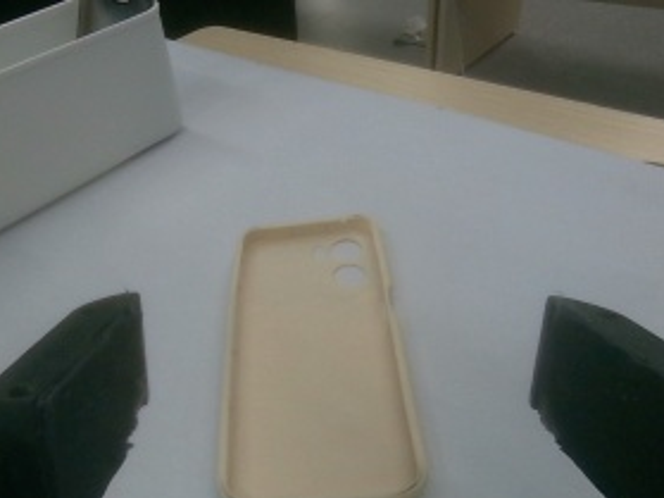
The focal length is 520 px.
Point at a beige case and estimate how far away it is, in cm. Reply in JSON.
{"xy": [322, 458], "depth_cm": 21.1}
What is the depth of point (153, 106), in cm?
39.1
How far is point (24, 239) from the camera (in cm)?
34.7
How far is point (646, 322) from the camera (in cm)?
23.3
